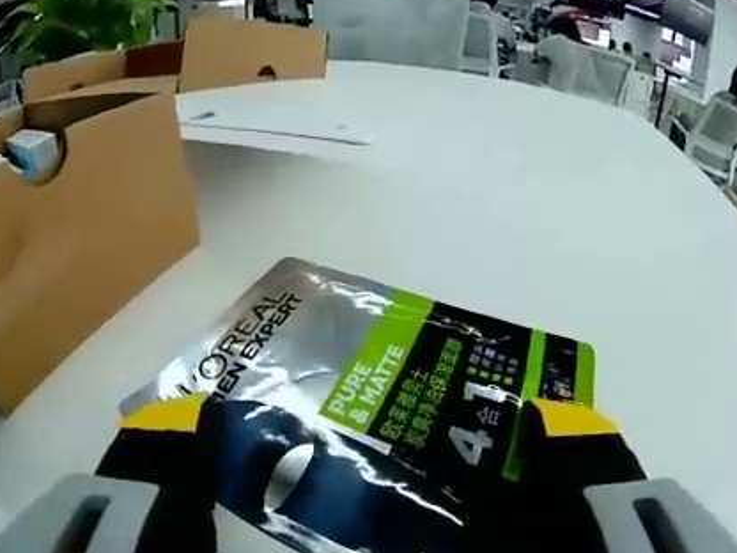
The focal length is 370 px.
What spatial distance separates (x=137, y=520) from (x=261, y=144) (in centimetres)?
33.3

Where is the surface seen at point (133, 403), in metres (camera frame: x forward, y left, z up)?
(0.120, 0.091, -0.053)

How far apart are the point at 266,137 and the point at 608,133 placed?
47.2cm

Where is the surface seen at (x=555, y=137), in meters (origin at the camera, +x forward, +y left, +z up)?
(0.391, -0.230, 0.163)

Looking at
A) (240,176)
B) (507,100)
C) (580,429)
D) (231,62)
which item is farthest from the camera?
(507,100)

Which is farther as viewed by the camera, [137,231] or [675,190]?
[675,190]

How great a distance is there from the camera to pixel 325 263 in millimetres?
193

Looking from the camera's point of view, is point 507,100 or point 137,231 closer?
point 137,231

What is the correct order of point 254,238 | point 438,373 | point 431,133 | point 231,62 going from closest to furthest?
point 438,373 < point 231,62 < point 254,238 < point 431,133

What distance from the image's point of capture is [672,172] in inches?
13.47

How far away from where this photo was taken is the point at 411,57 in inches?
33.49

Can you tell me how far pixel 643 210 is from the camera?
0.256 metres

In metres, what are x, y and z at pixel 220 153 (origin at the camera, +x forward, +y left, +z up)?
(0.317, 0.139, 0.113)

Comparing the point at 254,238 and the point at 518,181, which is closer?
the point at 254,238

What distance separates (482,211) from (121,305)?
22.4 centimetres

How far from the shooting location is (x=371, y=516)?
9.7 centimetres

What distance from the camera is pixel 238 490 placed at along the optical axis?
100 millimetres

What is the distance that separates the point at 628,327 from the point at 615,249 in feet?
0.248

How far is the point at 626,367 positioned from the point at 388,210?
16.9 centimetres

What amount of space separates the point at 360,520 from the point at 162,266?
15.6 centimetres

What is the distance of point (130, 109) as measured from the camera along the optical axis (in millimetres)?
126

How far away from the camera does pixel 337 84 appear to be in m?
0.581

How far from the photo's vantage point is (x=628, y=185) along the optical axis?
0.294 m
